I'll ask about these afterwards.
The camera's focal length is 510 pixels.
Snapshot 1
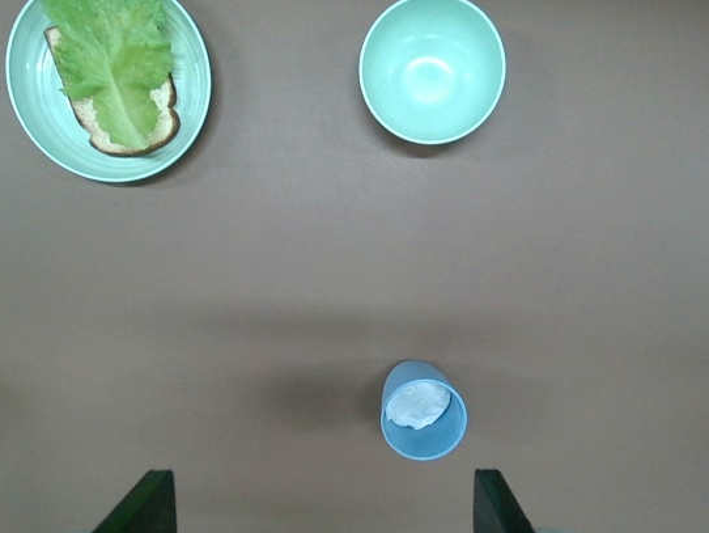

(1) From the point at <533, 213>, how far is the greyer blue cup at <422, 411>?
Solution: 239 mm
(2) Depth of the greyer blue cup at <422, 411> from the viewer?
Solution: 530 mm
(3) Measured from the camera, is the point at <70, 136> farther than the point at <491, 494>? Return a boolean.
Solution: True
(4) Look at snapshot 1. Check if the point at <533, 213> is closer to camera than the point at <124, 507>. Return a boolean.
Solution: False
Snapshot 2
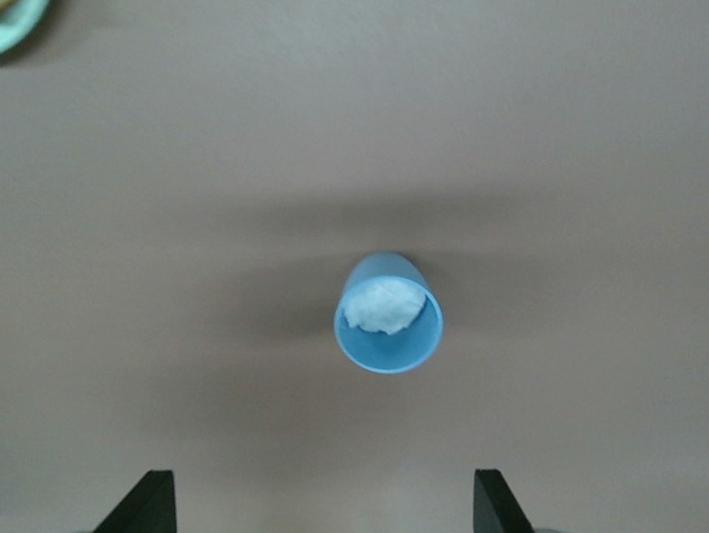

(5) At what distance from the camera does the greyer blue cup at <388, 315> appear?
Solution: 447 mm
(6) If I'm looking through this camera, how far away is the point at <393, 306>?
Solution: 444 mm
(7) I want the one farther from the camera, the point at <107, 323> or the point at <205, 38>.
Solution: The point at <107, 323>
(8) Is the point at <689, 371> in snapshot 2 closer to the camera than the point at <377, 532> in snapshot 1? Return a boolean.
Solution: True
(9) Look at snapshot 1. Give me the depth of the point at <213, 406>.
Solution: 560 mm
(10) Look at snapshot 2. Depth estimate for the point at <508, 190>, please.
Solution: 440 mm
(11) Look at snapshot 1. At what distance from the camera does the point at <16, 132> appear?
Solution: 527 mm
